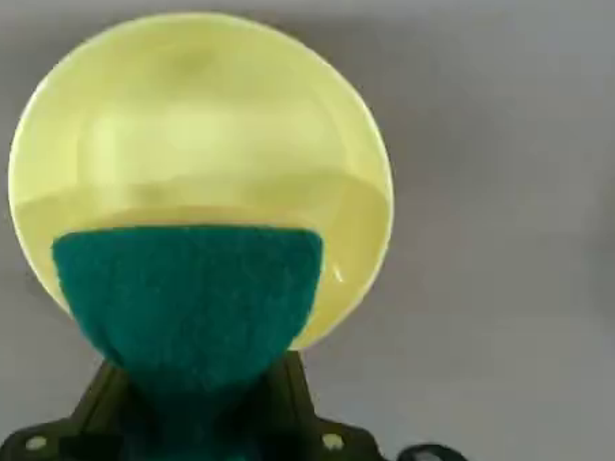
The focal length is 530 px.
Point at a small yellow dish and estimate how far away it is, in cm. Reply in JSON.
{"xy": [203, 139], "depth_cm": 19.5}
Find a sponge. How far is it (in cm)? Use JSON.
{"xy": [187, 314], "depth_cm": 11.6}
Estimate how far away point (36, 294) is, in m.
0.23
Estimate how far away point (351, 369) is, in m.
0.24
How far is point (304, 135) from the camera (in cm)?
19.1
